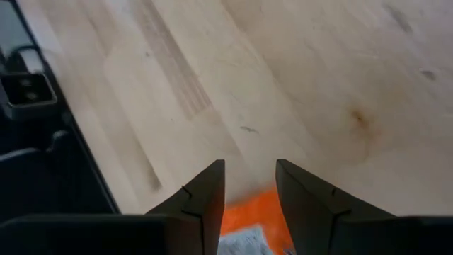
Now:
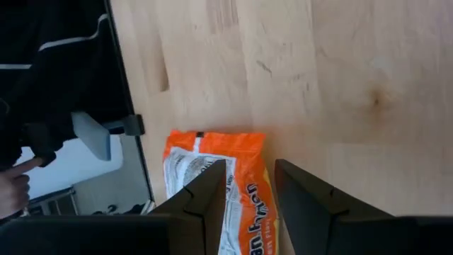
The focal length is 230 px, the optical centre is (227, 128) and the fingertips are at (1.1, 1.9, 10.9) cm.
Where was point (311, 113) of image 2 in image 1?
[309, 152]
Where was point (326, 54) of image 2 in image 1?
[301, 101]
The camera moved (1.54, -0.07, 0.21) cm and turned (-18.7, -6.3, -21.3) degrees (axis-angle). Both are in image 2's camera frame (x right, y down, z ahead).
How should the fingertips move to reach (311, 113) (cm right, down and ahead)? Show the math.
Same point in image 1: (309, 152)
Lens distortion: small
With the camera's turn undone = (309, 152) rotated by (18.7, 6.3, 21.3) degrees = (337, 112)
Parallax in x = 337 - 311 = 26 px
Pixels from centre = 337 - 227 = 110 px
Depth = (focal length * move right - pixels from centre * move ahead) / parallax = (230 * 1.54 - 110 * 0.21) / 26 = (354.2 - 23.1) / 26 = 331.1 / 26 = 12.7 cm
Right of the camera = (x - centre x) * depth / focal length = (311 - 227) * 12.7 / 230 = 4.6 cm
Down from the camera = (y - centre y) * depth / focal length = (113 - 128) * 12.7 / 230 = -0.8 cm
Offset = (right, down, depth) - fingertips = (4.6, -0.8, 12.7) - (1.1, 1.9, 10.9) = (3.5, -2.7, 1.8) cm
Would closing now pinch that exact spot? no
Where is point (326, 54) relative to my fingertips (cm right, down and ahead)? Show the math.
Same point in image 1: (301, 101)
Lens distortion: small
With the camera's turn undone = (301, 101) rotated by (18.7, 6.3, 21.3) degrees = (357, 57)
Parallax in x = 357 - 326 = 31 px
Pixels from centre = 357 - 227 = 130 px
Depth = (focal length * move right - pixels from centre * move ahead) / parallax = (230 * 1.54 - 130 * 0.21) / 31 = (354.2 - 27.3) / 31 = 326.9 / 31 = 10.5 cm
Right of the camera = (x - centre x) * depth / focal length = (326 - 227) * 10.5 / 230 = 4.5 cm
Down from the camera = (y - centre y) * depth / focal length = (54 - 128) * 10.5 / 230 = -3.4 cm
Offset = (right, down, depth) - fingertips = (4.5, -3.4, 10.5) - (1.1, 1.9, 10.9) = (3.4, -5.3, -0.4) cm
Would closing now pinch that exact spot? no
